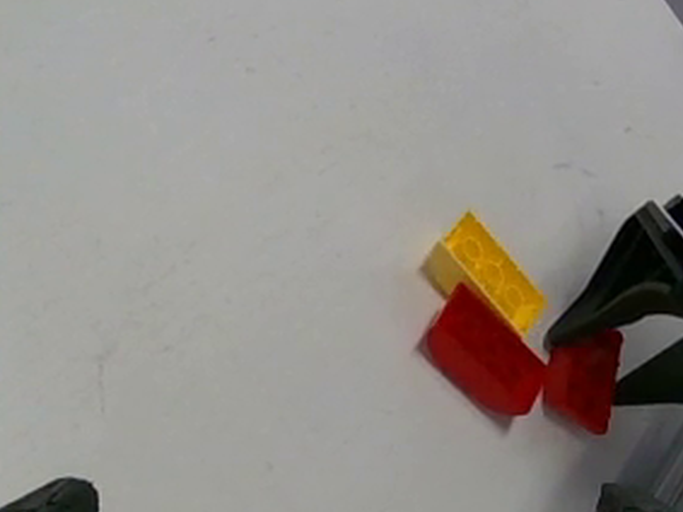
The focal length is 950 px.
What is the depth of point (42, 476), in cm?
33.5
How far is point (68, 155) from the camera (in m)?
0.380
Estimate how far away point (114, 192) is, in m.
0.386
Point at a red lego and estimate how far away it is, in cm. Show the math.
Location: (476, 348)
Edge pixels: (440, 313), (532, 405)
Size in the image = √((532 − 440)² + (405 − 313)²) = 130 px
Physical size ≈ 6.4 cm
Distance from the camera = focal length × physical size ÷ size in the image = 950 × 6.4 ÷ 130 = 46.8 cm
